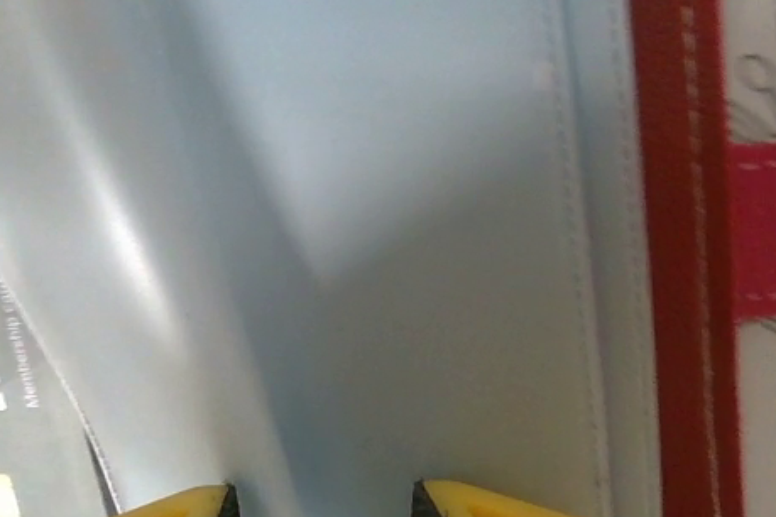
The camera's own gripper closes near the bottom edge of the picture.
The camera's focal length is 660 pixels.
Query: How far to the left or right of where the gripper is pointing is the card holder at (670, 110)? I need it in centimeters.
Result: 4.1 right
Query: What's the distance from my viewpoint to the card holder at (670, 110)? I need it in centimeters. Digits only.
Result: 7.9
